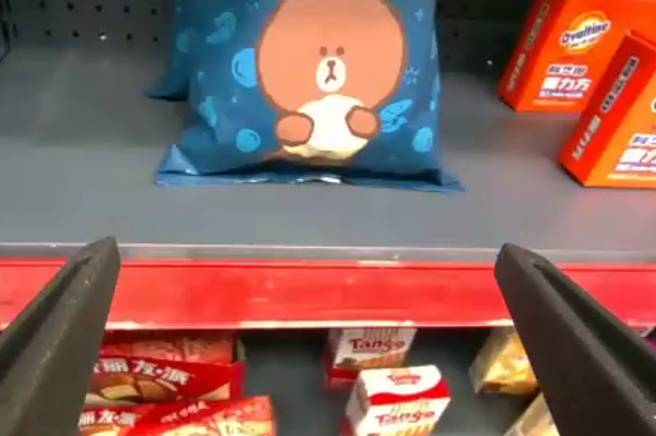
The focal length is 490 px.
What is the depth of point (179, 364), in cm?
58.2
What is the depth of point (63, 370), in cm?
9.1
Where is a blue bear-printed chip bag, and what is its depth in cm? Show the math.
Pixel: (313, 84)
Opposite edges: (188, 95), (438, 95)
Span in the image = 438 − 188 = 250 px
Physical span ≈ 15.4 cm
Depth = focal length × physical span ÷ span in the image = 490 × 15.4 ÷ 250 = 30.2 cm
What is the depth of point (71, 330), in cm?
9.4
